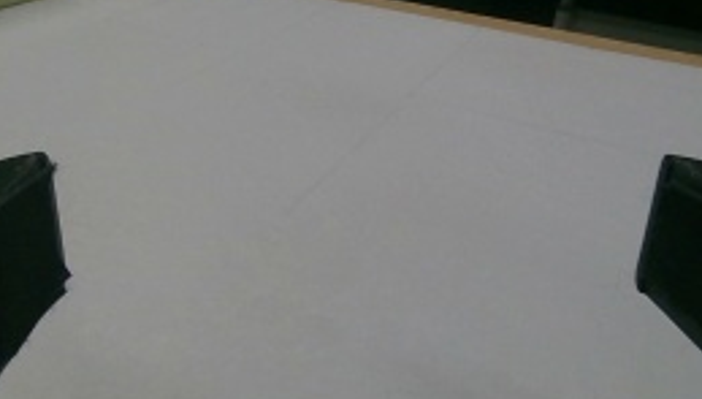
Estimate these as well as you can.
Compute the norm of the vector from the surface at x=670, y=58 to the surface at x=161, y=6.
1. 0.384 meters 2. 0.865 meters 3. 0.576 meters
1.
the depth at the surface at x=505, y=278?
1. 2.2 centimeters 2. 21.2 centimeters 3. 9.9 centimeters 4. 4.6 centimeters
2.
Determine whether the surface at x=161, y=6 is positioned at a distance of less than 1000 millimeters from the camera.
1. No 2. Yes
2.
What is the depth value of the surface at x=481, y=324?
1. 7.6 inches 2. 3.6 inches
1.
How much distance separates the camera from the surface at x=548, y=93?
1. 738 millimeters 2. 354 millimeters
2.
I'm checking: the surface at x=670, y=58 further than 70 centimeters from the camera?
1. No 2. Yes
1.
